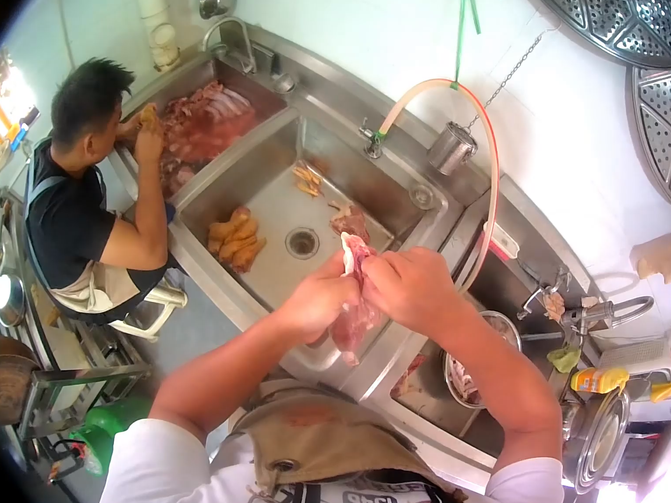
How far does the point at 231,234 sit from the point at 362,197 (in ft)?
1.56

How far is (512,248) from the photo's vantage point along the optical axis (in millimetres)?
687

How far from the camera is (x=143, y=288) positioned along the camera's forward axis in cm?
60.1

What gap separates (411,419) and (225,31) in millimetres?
1583

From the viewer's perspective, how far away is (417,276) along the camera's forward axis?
0.841 feet

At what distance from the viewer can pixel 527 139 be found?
470mm

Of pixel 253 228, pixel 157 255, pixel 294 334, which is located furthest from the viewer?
pixel 253 228

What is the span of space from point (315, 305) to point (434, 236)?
21.59 inches

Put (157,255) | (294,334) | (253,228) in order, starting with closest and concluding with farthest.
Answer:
(294,334)
(157,255)
(253,228)

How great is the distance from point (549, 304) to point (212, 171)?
44.05 inches

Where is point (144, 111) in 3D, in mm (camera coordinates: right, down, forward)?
(-611, -425, 599)

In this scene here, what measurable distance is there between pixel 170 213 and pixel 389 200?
69.0 cm

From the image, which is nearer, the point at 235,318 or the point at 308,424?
the point at 308,424

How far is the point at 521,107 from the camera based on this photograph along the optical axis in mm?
427

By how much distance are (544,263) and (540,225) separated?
7.70 inches

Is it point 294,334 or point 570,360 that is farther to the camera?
point 570,360

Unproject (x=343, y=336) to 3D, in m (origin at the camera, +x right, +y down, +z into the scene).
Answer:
(0.009, 0.103, 0.316)

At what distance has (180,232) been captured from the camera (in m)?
0.60

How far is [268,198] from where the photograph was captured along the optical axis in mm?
998

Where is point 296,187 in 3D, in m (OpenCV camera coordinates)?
(-0.146, -0.237, 0.985)

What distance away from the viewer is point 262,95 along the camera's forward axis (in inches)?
43.24

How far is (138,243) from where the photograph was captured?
20.72 inches
